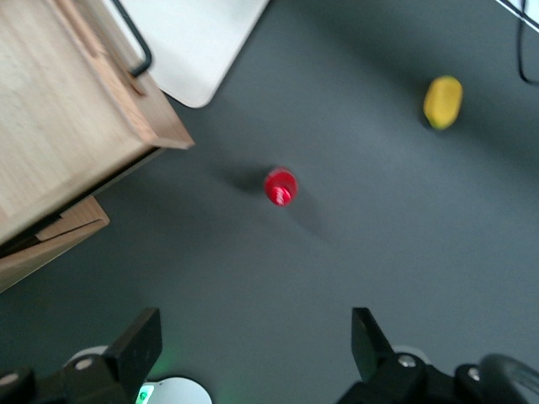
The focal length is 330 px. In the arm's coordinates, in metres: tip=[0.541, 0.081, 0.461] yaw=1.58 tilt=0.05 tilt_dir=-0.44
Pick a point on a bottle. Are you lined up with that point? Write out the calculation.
Bottle: pixel (280, 187)
Spot straight below the gripper: (272, 202)
Error right in the image: about 0.012 m
Error up in the image: about 0.020 m
Image right, in the arm's axes = (cos(yaw), sin(yaw)) = (cos(1.58), sin(1.58)) = (-0.009, 1.000)
Image up, in the arm's axes = (-sin(yaw), cos(yaw)) = (-1.000, -0.009)
Move = error right * image right + error up * image up = 0.012 * (-0.009, 1.000) + 0.020 * (-1.000, -0.009) = (-0.020, 0.012) m
Goal = tip + move = (0.541, 0.081) + (-0.020, 0.012) = (0.521, 0.093) m
Length of the move = sqrt((-0.020)^2 + 0.012^2) = 0.023 m
Lined up (within 0.02 m)? 0.023 >= 0.02, so no
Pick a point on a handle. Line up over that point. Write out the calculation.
Handle: pixel (146, 54)
Spot straight below the gripper: (272, 202)
Error right in the image: about -0.125 m
Error up in the image: about 0.177 m
Image right, in the arm's axes = (cos(yaw), sin(yaw)) = (cos(1.58), sin(1.58)) = (-0.009, 1.000)
Image up, in the arm's axes = (-sin(yaw), cos(yaw)) = (-1.000, -0.009)
Move = error right * image right + error up * image up = -0.125 * (-0.009, 1.000) + 0.177 * (-1.000, -0.009) = (-0.176, -0.127) m
Goal = tip + move = (0.541, 0.081) + (-0.176, -0.127) = (0.365, -0.046) m
Length of the move = sqrt((-0.176)^2 + (-0.127)^2) = 0.217 m
Lined up before the move (within 0.02 m)? 0.217 >= 0.02, so no
